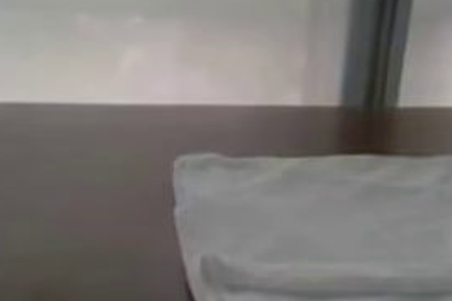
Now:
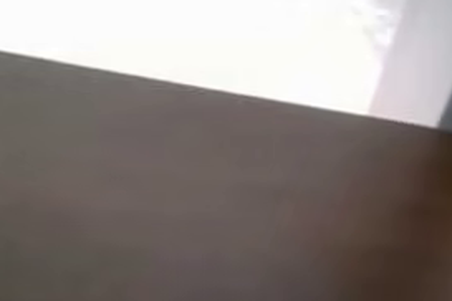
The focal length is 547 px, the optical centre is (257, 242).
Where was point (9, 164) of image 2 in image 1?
[17, 145]
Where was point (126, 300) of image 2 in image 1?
[90, 185]
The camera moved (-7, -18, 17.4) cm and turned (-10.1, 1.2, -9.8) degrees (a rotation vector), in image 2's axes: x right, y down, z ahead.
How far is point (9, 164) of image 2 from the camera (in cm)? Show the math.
Same point in image 1: (17, 145)
Lens distortion: small
Corrected for the turn = (17, 145) rotated by (10.1, -1.2, 9.8) degrees = (19, -4)
Shift in y = -4 − 164 = -168 px
Pixels from centre = -4 − 242 = -246 px
Depth = (focal length × move down − pixels from centre × move ahead) ÷ shift = (547 × (-18) − (-246) × 17.4) ÷ (-168) = (-9846 − (-4280.4)) ÷ (-168) = -5565.6 ÷ (-168) = 33.1 cm
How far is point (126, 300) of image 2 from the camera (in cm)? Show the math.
Same point in image 1: (90, 185)
Lens distortion: small
Corrected for the turn = (90, 185) rotated by (10.1, -1.2, 9.8) degrees = (92, 54)
Shift in y = 54 − 300 = -246 px
Pixels from centre = 54 − 242 = -188 px
Depth = (focal length × move down − pixels from centre × move ahead) ÷ shift = (547 × (-18) − (-188) × 17.4) ÷ (-246) = (-9846 − (-3271.2)) ÷ (-246) = -6574.8 ÷ (-246) = 26.7 cm
